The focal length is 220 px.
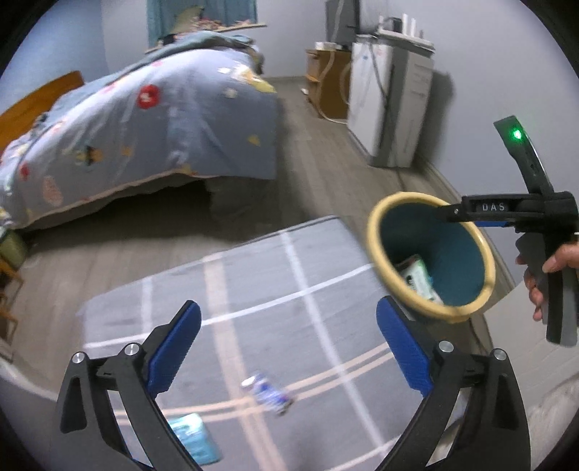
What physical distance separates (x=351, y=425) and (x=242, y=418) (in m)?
0.129

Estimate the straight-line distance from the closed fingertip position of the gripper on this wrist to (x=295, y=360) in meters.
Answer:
0.165

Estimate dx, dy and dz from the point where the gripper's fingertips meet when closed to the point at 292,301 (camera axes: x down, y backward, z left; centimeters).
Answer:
(5.1, -17.0, -0.4)

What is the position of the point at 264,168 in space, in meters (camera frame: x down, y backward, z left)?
(-0.197, -0.600, 0.070)

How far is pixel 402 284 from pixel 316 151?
2.980ft

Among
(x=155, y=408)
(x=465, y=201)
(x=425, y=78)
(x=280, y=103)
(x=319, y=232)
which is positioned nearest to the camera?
(x=155, y=408)

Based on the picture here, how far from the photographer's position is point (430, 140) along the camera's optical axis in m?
0.812

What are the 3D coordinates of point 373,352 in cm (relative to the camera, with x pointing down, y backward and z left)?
(14.5, -24.5, -10.7)

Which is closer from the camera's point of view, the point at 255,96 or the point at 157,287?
the point at 157,287

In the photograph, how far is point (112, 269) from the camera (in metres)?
0.602

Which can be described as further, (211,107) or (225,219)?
(225,219)

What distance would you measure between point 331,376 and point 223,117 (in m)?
0.575

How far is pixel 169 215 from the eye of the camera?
76.0 cm

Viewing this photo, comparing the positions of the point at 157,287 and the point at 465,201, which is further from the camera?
the point at 157,287

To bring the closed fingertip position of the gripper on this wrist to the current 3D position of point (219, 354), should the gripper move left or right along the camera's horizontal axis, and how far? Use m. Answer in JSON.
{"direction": "left", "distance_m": 0.091}

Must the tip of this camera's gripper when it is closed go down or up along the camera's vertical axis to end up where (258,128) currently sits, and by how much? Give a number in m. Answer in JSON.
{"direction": "up", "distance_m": 0.315}

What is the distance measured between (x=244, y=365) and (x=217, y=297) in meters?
0.108

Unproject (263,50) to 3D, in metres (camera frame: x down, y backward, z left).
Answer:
(-2.415, -2.090, 0.336)

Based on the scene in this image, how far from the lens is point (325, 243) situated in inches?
14.21

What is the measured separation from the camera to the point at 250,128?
51.0cm

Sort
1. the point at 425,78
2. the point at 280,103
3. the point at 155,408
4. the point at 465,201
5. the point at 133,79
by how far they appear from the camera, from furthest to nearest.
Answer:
the point at 280,103, the point at 425,78, the point at 133,79, the point at 465,201, the point at 155,408

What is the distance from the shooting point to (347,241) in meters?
0.361

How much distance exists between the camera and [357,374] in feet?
0.752

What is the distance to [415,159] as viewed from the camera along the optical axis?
0.949 m

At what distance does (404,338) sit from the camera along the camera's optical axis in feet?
0.258

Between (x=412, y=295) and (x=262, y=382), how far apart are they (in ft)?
0.719

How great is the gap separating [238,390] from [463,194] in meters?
0.952
